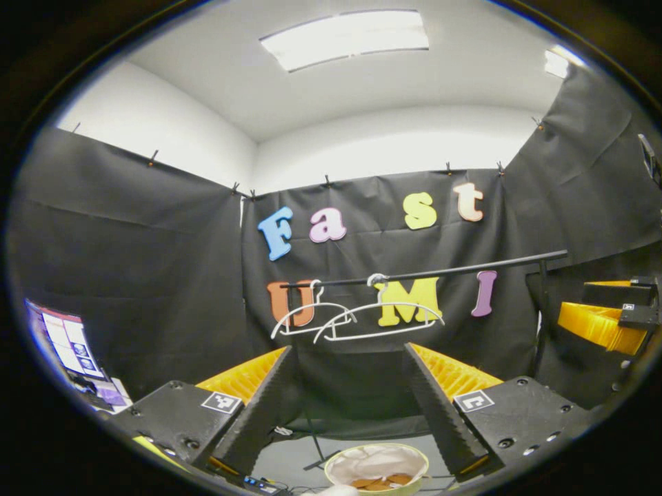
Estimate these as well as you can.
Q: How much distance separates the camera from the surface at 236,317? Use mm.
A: 1150
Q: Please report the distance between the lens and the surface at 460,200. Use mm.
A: 1027
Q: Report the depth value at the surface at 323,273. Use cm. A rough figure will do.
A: 120
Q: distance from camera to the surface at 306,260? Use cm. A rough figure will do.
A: 124
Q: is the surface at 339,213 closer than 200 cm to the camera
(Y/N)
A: Y.
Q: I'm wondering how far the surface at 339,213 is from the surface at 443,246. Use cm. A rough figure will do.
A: 61
